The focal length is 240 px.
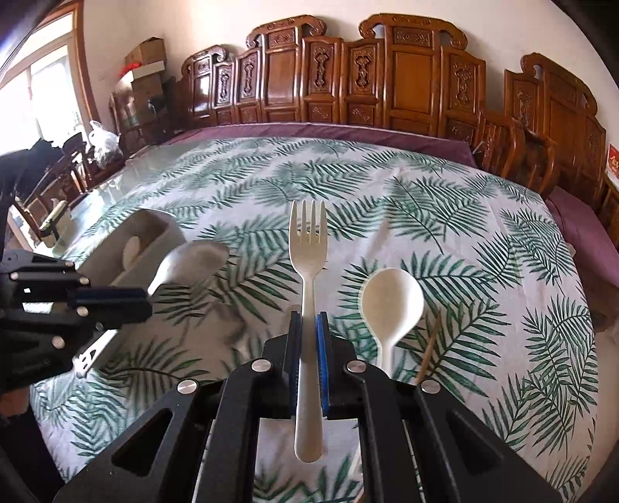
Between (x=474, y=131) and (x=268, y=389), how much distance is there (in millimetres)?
1186

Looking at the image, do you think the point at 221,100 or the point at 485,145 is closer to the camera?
the point at 485,145

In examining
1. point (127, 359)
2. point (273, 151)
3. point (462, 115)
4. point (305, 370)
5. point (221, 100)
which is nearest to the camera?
point (305, 370)

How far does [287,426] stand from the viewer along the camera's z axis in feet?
0.459

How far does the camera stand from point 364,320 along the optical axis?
0.186 meters

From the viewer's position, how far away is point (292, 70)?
977 millimetres

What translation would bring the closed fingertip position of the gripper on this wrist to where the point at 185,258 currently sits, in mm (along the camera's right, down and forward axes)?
(-81, -38, 10)

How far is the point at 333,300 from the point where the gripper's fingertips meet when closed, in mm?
88

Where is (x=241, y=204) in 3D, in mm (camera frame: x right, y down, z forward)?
(-100, -86, 344)

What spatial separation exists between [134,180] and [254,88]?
3.296 ft

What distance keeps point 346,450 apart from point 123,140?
2006 millimetres

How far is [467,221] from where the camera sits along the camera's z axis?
27.7cm

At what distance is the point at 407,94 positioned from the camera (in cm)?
81.4

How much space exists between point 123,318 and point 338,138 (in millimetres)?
936

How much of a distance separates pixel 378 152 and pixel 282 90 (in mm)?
989

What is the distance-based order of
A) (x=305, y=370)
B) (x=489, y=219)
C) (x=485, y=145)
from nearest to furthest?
(x=305, y=370)
(x=489, y=219)
(x=485, y=145)

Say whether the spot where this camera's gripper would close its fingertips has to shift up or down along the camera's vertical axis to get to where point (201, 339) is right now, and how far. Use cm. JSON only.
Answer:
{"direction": "down", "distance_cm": 3.5}

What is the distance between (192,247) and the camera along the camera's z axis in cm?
14.5

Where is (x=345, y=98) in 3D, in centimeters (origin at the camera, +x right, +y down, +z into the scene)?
(18.2, -79.6, 95.6)

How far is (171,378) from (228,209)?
249mm

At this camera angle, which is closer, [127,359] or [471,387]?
[471,387]

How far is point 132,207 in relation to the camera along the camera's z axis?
0.409 meters

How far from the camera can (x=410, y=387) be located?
7.0cm

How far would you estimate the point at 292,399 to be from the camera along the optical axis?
70 millimetres

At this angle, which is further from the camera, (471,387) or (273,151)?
(273,151)

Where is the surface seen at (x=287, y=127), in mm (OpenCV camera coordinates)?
(-103, -652, 1034)

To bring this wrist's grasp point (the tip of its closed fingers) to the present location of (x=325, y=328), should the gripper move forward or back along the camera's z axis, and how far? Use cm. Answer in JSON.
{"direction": "back", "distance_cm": 2.4}
